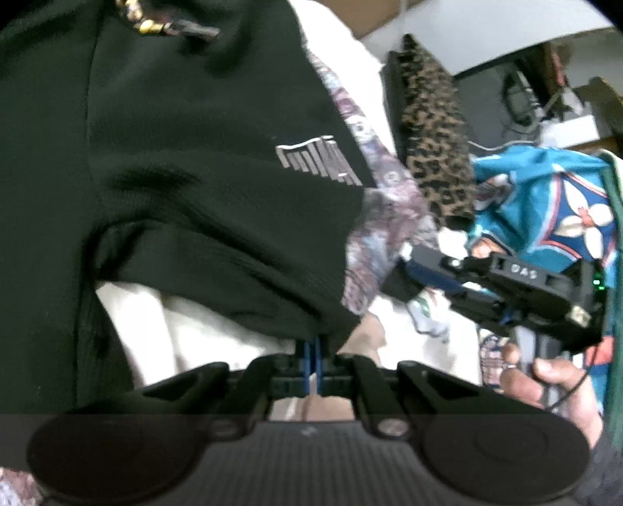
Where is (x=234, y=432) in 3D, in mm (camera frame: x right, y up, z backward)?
(-17, -37, -61)

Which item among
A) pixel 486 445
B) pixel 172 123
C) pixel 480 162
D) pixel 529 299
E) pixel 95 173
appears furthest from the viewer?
pixel 480 162

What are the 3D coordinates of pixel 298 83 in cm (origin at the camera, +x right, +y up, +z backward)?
(-0.6, 16.8, -21.2)

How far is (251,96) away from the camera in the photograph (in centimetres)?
18.4

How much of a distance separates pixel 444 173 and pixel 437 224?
2.70 inches

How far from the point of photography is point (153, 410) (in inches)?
2.64

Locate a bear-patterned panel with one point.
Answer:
(373, 234)

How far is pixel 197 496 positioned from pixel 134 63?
0.214 m

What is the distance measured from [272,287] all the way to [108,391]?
0.330 ft

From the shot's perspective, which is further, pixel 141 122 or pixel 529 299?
pixel 529 299

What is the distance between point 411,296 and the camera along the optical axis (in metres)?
0.280

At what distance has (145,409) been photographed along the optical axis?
0.067 metres

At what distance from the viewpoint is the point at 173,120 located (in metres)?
0.138

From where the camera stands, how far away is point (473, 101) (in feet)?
1.984

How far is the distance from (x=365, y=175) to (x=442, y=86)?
256 mm

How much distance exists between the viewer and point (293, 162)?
0.207 m

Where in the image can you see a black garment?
[175,156]

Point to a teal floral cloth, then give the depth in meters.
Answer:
[544,202], 0.341 meters

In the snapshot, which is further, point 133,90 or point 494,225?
point 494,225

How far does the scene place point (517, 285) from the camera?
6.73 inches
